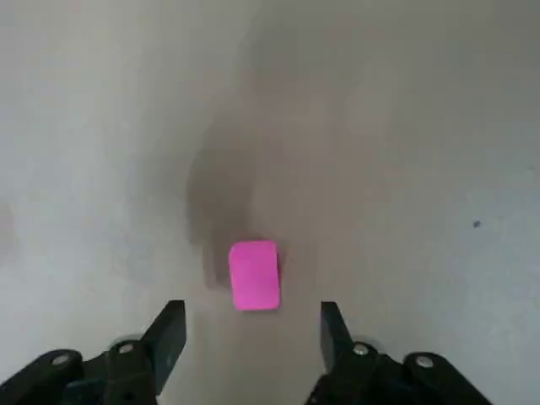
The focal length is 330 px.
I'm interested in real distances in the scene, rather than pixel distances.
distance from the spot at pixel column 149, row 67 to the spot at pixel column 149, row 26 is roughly 1.7 cm
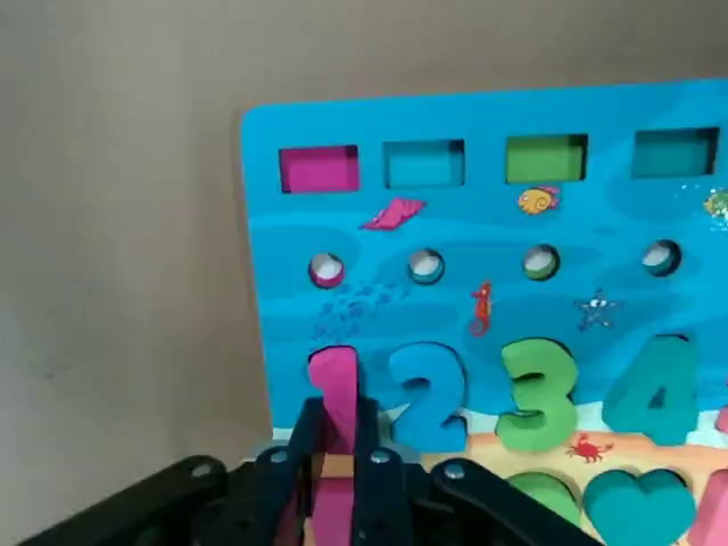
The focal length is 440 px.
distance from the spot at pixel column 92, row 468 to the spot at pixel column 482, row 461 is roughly 15.5 cm
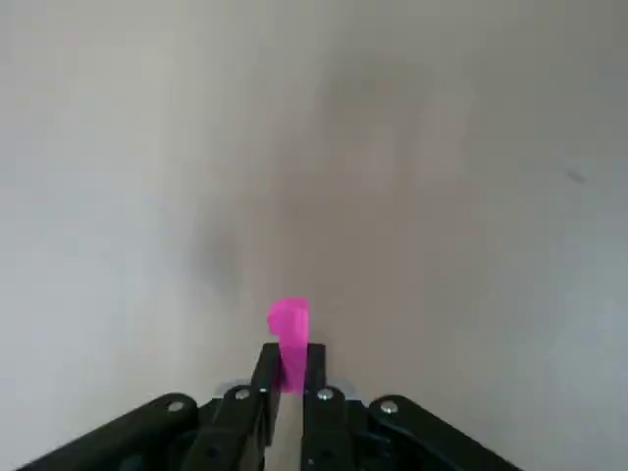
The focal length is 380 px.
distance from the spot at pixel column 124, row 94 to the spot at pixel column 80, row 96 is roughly 2.2 cm
